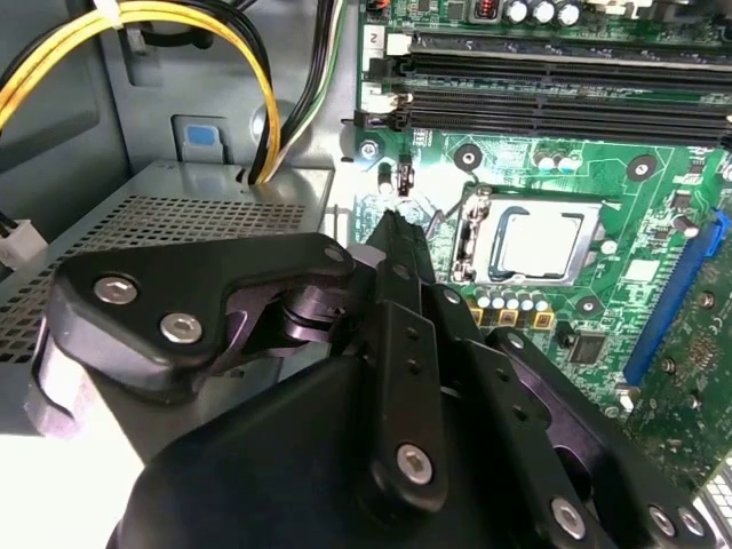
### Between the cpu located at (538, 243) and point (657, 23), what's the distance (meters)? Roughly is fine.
0.09

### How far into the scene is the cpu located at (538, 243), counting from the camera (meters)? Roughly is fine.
0.21

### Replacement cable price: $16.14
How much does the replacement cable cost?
The replacement cable costs $16.14.

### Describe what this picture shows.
A black robotic gripper reaches into an open computer case with a green motherboard, a processor, black memory slots and bundled cables.

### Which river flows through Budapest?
The Danube

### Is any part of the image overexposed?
Yes, the bottom-left corner

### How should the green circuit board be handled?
Gently, by its edges, avoiding static

